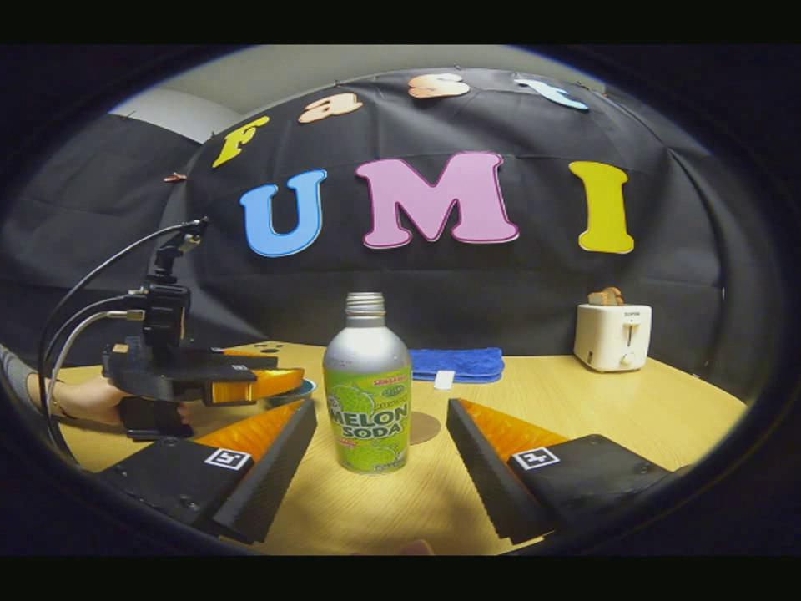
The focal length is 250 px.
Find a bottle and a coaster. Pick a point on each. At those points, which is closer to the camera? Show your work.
Bottle: pixel (367, 357), depth ~ 16.9 cm
Coaster: pixel (423, 422), depth ~ 28.3 cm
Compare the depths: 16.9 < 28.3
Answer: bottle
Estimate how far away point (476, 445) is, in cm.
9.3
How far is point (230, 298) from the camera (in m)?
0.72
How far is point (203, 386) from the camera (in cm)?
17.1
